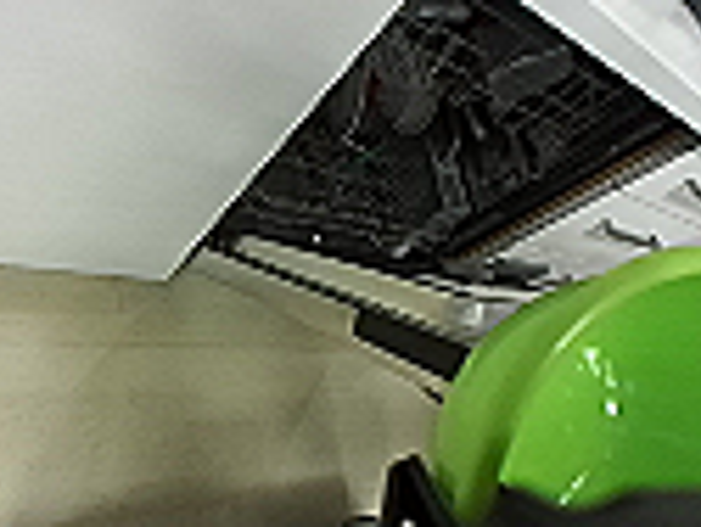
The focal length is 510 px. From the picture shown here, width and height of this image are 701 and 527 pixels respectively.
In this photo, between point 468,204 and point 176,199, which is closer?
point 176,199

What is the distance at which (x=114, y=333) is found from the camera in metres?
0.96

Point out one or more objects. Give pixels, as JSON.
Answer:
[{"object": "lime bowl", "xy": [636, 384]}]

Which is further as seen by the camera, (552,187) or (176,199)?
(552,187)

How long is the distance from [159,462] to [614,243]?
106.8 centimetres

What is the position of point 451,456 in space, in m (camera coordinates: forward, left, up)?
(0.194, -0.038, -0.074)

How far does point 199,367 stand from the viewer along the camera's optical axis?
103.2 cm

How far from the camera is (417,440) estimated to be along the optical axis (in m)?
1.30

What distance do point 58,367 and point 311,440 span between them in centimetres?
52.5

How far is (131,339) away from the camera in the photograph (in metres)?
0.97

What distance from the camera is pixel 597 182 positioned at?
3.103ft

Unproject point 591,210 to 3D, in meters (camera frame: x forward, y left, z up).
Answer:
(0.993, -0.469, 0.104)

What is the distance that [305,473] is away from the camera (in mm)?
1076

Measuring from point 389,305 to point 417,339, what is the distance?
64 mm

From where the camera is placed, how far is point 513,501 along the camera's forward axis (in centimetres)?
15.4

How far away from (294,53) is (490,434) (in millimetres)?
447

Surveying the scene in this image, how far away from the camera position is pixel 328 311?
21.04 inches

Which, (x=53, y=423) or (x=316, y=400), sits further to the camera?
(x=316, y=400)
